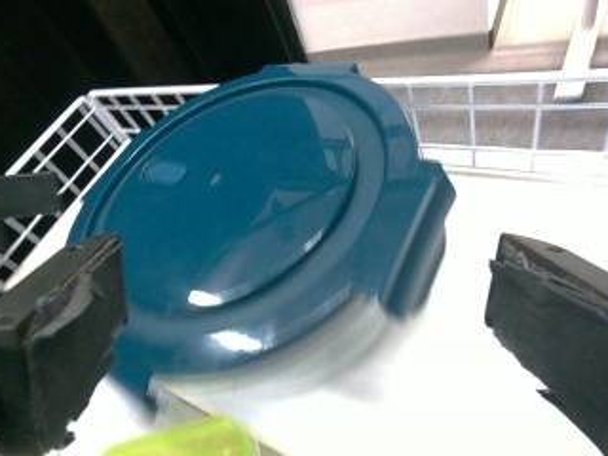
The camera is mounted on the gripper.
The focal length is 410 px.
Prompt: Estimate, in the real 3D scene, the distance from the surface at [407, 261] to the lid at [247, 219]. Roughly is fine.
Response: 6 cm

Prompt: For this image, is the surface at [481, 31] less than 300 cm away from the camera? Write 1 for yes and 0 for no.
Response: 1

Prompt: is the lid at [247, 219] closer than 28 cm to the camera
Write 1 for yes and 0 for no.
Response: 1

